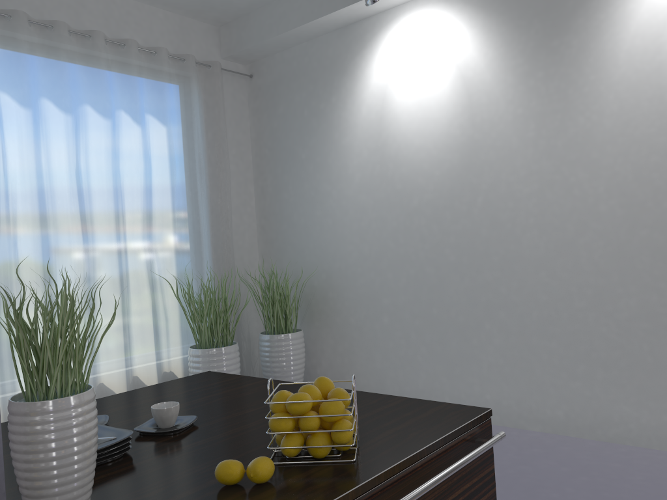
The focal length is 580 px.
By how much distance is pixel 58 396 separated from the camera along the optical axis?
40.9 inches

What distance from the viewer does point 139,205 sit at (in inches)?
181

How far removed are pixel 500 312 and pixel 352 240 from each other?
1.41m

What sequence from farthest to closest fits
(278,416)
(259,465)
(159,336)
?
(159,336)
(278,416)
(259,465)

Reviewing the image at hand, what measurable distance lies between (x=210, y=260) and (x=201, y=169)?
81cm

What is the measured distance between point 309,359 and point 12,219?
267 cm

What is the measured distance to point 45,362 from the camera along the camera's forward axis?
1.04 metres

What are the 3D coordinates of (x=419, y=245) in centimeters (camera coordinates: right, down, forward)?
(67, -3, 449)

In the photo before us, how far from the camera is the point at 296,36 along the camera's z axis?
5.01m

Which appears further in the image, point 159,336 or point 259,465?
point 159,336

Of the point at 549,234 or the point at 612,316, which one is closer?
the point at 612,316

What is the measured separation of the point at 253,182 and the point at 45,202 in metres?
2.05

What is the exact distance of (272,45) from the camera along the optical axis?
517 cm

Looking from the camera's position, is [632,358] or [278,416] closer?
[278,416]

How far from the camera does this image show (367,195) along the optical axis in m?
4.78

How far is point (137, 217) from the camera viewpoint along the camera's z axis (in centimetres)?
458

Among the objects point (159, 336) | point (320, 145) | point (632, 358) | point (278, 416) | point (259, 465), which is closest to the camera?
point (259, 465)

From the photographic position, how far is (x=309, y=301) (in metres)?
5.26

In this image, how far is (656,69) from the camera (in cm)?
339

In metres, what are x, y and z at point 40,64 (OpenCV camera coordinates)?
(-2.09, -1.33, 4.13)

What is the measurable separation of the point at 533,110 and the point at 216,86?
2.82m

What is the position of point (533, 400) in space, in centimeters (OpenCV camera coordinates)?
(137, 103, 395)

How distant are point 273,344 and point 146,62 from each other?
2.58 metres
